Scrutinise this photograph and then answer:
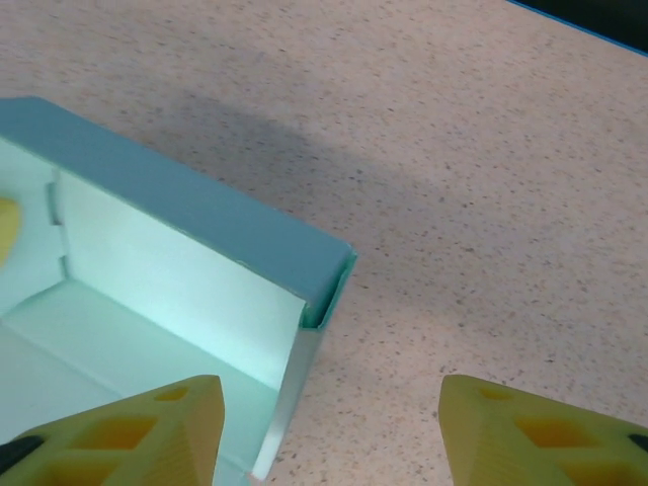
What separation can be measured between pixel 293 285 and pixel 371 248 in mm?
200

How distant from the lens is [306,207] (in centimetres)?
31.1

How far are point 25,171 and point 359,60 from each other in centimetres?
28.7

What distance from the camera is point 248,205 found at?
139 mm

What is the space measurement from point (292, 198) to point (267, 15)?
0.18 m

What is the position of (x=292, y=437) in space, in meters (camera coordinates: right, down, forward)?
(-0.022, 0.126, 0.261)

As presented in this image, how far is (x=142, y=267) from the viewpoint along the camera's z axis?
189mm

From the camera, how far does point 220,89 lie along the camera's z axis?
33.2 cm

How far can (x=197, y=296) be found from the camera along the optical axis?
0.18 m

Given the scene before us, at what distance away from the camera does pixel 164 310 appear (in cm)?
20.0

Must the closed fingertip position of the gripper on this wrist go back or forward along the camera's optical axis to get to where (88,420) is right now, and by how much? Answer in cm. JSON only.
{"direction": "back", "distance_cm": 2.3}

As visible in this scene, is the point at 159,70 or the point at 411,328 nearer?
the point at 411,328

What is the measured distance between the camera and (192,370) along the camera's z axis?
201 millimetres

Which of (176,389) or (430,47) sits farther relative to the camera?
(430,47)

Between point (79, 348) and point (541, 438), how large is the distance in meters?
0.20

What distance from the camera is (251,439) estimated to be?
0.596ft

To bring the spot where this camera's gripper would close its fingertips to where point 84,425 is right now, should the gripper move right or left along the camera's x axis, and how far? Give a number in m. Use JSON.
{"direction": "left", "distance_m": 0.043}

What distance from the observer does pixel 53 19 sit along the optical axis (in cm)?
33.0

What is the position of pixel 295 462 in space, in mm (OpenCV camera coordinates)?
(-20, 140, 257)

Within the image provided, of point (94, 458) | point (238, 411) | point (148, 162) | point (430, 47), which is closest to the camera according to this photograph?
point (94, 458)

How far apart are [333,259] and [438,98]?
0.943 feet

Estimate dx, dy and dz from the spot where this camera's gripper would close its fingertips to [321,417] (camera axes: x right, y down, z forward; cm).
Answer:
(-0.4, 8.1, 17.4)

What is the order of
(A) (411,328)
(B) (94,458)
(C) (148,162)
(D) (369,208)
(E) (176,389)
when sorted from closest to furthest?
(B) (94,458), (E) (176,389), (C) (148,162), (A) (411,328), (D) (369,208)

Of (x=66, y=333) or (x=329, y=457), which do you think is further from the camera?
(x=329, y=457)

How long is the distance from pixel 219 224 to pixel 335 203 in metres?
0.20

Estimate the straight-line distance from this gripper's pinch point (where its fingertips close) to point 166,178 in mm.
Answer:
93

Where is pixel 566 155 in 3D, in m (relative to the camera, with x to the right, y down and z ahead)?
(0.221, -0.084, 0.360)
